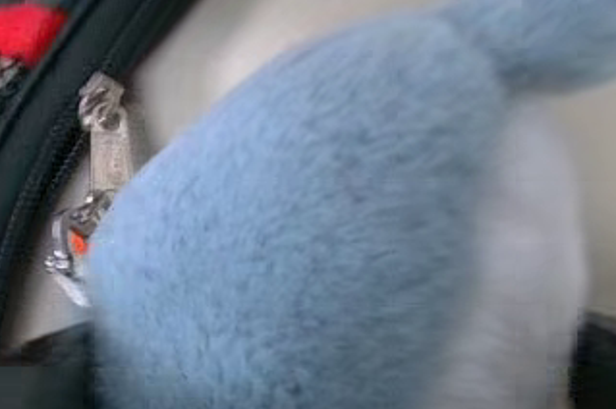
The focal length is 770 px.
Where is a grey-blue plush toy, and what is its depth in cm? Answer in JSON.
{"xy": [338, 278], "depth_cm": 7.4}
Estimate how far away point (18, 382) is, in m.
0.076
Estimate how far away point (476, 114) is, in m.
0.077
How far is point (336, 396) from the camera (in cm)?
7.4
